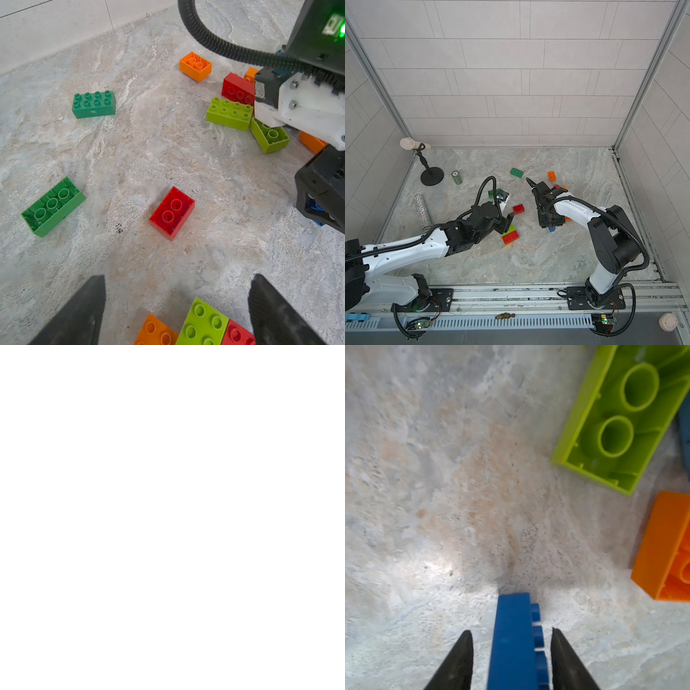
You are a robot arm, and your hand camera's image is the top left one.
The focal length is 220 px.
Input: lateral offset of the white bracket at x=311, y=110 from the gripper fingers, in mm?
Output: Right 102 mm.
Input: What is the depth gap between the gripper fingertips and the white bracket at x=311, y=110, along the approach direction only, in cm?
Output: About 10.1 cm.
